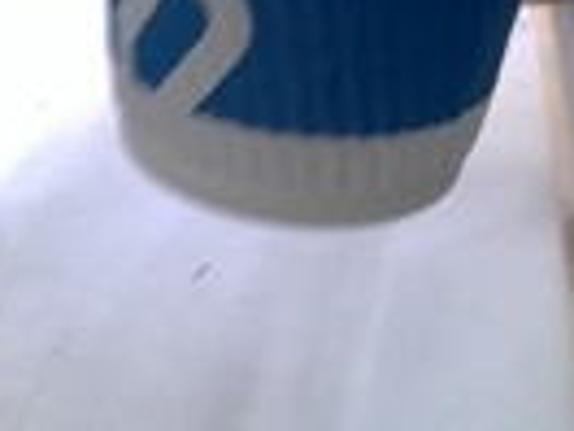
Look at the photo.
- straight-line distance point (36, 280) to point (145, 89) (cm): 16.1
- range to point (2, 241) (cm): 29.2
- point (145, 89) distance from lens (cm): 13.3
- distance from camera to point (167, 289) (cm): 28.6
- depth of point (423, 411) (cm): 26.5
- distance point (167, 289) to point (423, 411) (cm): 8.2
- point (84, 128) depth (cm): 35.1
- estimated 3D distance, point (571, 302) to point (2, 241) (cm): 18.1
